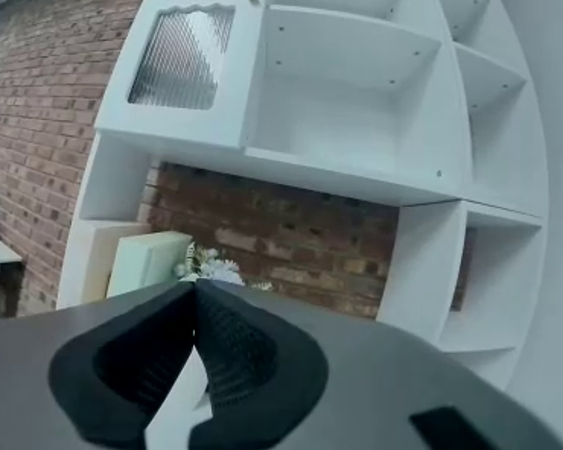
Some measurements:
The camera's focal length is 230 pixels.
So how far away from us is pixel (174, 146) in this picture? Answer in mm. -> I'd estimate 382 millimeters.
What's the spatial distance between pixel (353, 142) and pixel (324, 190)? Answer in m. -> approx 0.156 meters
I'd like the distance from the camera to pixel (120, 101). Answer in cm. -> Its depth is about 31.1 centimeters.
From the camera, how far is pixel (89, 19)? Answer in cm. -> Roughly 54.2 centimeters.
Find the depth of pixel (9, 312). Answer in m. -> I'd estimate 0.582 meters.
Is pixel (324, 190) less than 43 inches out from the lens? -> yes
